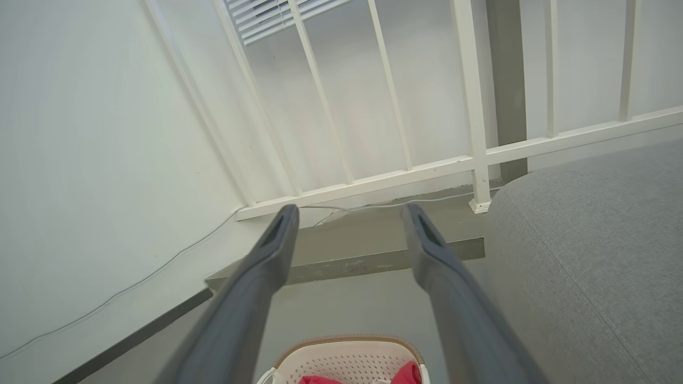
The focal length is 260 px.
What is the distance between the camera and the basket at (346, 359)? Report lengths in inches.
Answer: 20.1
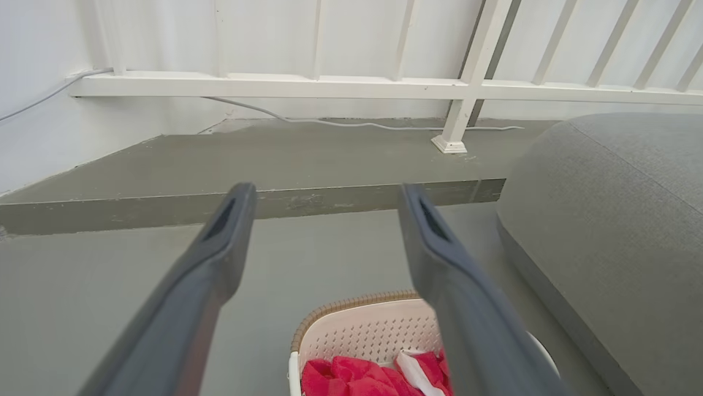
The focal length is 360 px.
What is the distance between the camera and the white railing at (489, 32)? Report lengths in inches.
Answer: 31.6
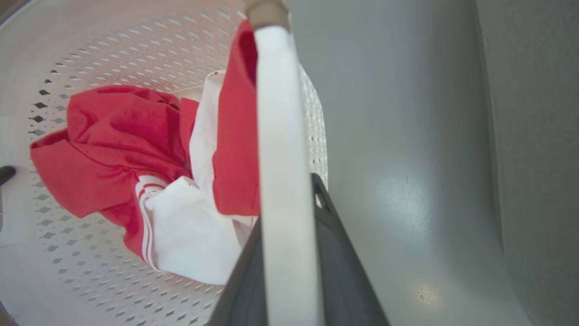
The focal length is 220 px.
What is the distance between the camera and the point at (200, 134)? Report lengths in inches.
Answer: 6.8
